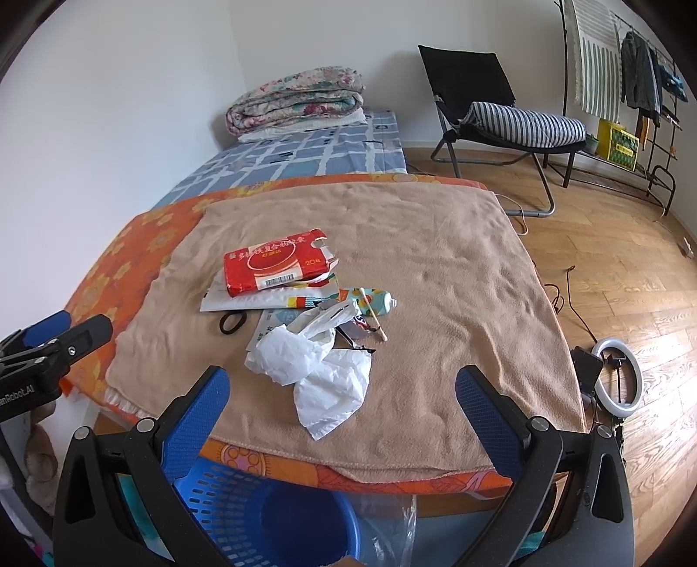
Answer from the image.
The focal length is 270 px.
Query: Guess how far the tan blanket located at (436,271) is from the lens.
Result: roughly 0.357 m
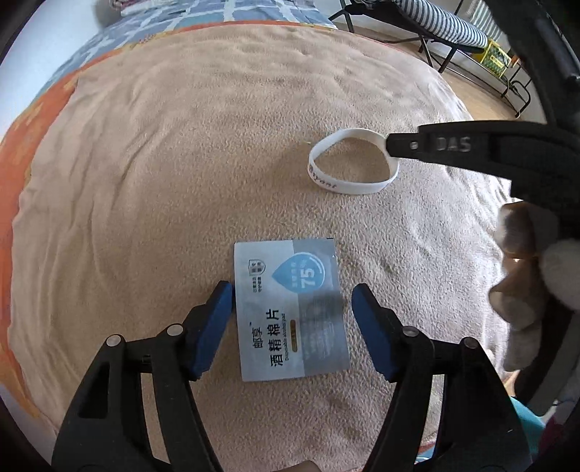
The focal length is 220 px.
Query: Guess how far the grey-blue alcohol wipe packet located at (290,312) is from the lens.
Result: roughly 0.116 m
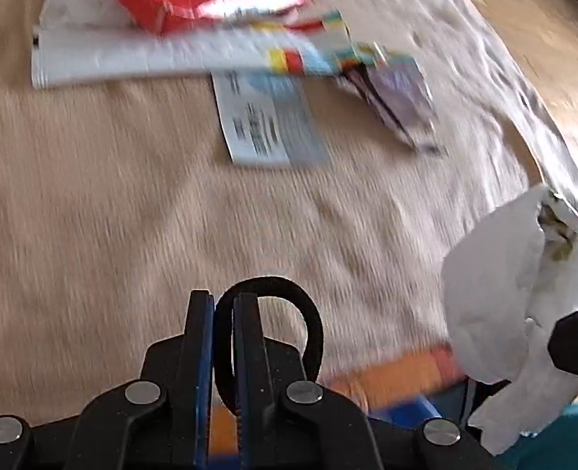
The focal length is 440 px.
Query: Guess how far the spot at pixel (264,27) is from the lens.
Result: roughly 0.259 m
